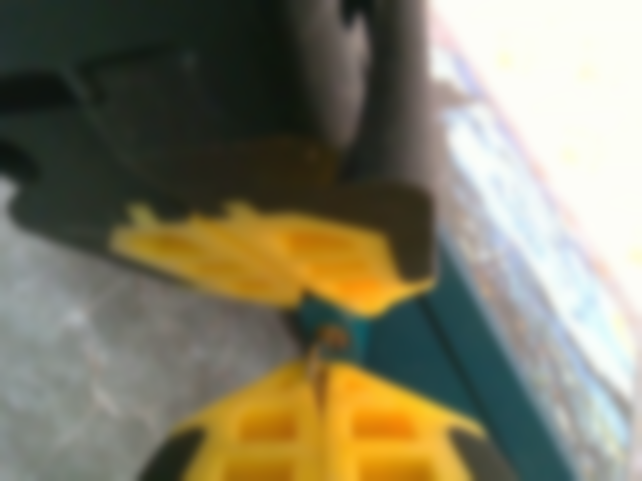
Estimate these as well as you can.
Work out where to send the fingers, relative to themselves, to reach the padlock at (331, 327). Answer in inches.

right 0.0, up 0.6 and forward 0.1

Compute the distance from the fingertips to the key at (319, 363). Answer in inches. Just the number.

0.3

